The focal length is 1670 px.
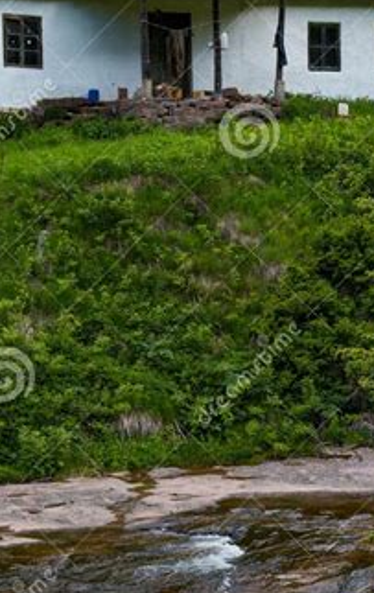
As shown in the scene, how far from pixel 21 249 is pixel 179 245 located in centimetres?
243

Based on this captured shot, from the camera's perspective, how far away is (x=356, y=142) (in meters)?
27.8

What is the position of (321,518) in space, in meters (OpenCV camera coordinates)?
(1.46, 2.42, 18.29)

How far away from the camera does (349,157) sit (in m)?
27.3

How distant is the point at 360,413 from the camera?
23.3m

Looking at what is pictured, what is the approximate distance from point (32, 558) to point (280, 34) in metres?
17.4

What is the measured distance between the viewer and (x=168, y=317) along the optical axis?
24247mm

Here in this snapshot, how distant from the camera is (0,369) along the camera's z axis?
74.4 ft

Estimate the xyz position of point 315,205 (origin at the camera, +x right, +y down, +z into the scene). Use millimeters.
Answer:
(2025, -1434, 26291)

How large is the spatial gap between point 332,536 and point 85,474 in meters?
5.16

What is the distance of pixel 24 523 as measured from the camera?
60.8 feet

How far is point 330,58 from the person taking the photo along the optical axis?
33622 millimetres

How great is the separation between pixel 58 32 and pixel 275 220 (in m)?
7.99

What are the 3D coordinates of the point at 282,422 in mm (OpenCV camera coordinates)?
(1305, 1720, 22839)

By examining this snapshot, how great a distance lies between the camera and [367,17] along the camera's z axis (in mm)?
33888

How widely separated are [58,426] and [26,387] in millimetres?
796

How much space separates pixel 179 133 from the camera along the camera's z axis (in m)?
29.1

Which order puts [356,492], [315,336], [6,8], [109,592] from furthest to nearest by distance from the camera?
[6,8] → [315,336] → [356,492] → [109,592]

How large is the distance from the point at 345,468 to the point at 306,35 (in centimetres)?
1412

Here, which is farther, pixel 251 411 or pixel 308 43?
pixel 308 43

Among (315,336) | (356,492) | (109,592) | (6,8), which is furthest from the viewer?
(6,8)

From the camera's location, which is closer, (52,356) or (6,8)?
(52,356)

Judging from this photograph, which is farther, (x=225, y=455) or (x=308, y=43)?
(x=308, y=43)
